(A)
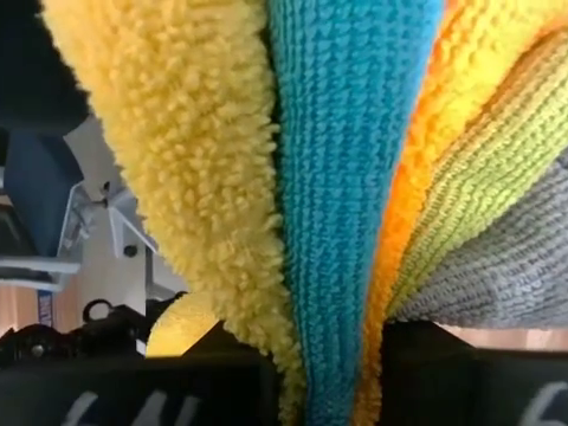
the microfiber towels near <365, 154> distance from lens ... 6cm.
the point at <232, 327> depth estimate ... 7cm.
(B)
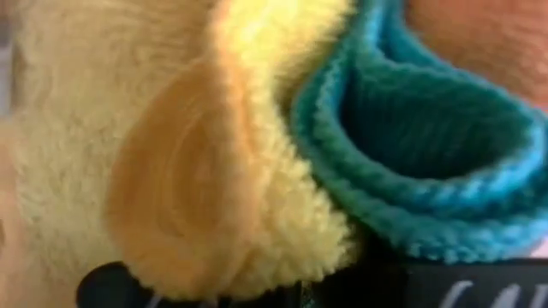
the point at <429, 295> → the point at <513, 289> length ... 1cm.
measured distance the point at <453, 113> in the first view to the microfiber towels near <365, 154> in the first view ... 2cm.
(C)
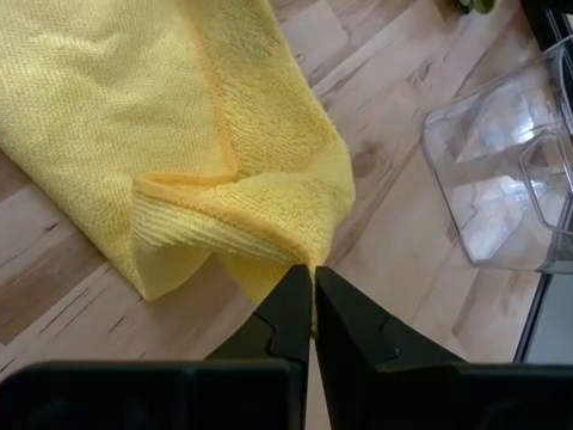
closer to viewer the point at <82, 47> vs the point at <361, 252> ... The point at <82, 47>.
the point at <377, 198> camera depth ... 29cm.
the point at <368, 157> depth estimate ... 29cm.
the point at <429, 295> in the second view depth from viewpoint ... 4cm.
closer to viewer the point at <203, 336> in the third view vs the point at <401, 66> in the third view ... The point at <203, 336> in the third view.
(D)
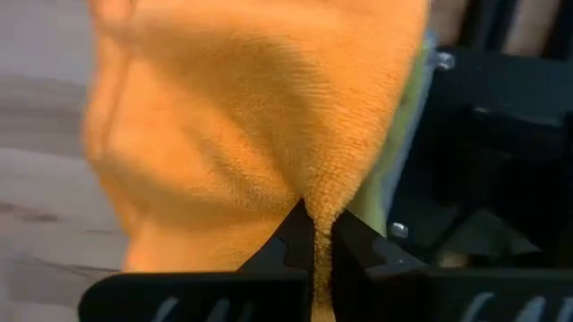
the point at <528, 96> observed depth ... 17cm.
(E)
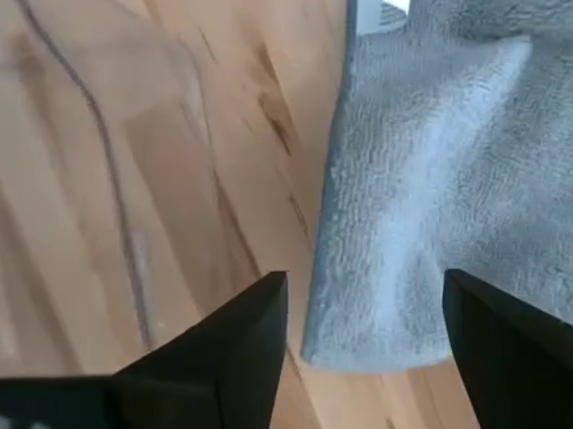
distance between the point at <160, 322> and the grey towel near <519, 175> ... 20cm.
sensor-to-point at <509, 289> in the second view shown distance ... 4cm.
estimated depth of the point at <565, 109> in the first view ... 7cm.
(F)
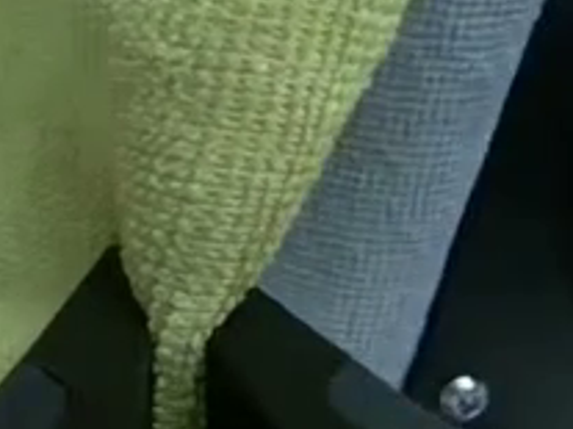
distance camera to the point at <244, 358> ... 8cm.
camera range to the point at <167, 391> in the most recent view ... 9cm.
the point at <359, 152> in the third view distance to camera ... 28cm.
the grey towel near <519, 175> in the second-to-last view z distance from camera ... 18cm.
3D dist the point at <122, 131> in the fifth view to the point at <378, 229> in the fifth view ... 15cm.
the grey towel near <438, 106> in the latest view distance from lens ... 14cm.
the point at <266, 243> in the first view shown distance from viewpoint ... 7cm.
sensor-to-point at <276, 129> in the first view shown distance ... 6cm.
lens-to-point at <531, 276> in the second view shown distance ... 4cm.
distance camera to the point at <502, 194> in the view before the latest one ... 18cm.
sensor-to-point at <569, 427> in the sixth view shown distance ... 21cm.
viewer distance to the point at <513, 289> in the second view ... 4cm.
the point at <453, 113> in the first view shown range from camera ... 7cm.
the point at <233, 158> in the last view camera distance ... 9cm.
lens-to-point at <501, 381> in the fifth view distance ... 7cm.
